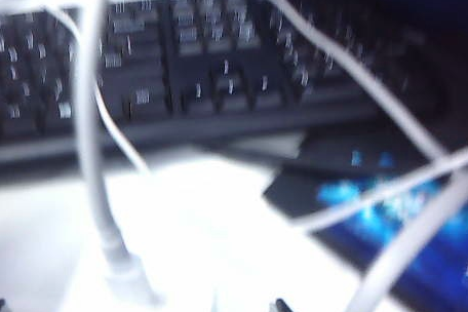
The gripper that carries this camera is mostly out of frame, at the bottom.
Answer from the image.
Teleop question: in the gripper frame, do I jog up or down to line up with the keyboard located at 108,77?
It's down.

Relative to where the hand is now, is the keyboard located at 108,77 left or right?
It's left for the keyboard located at 108,77.

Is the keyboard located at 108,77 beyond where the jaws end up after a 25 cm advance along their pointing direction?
no

